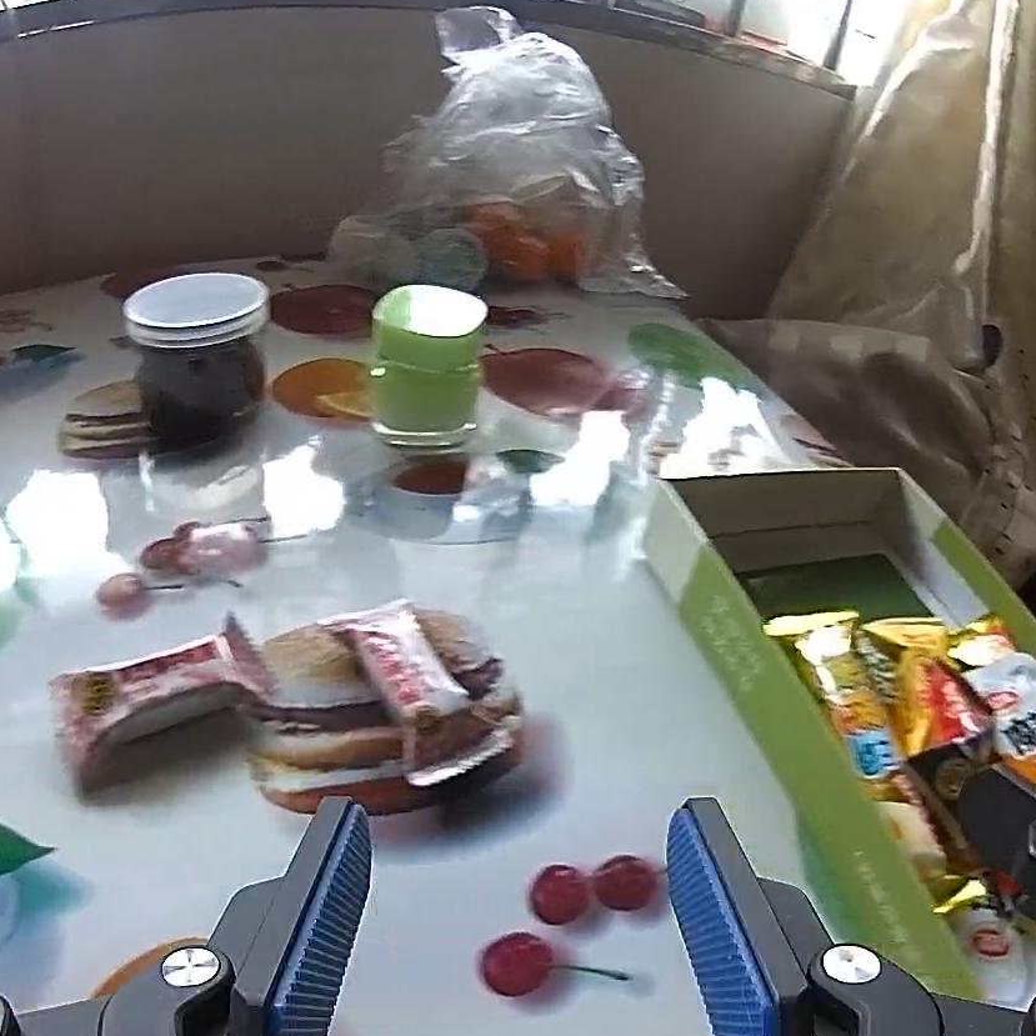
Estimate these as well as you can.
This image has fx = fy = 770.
[request] From the camera's view, does the box at <770, 531> sit to the right or to the left of the green-lidded jar?
[reply] right
[request] Check this for me: is the green-lidded jar narrower than 2 centimetres?
[reply] No.
[request] With the box at <770, 531> as the fixed target, is the green-lidded jar moved down or up in the image?
[reply] down
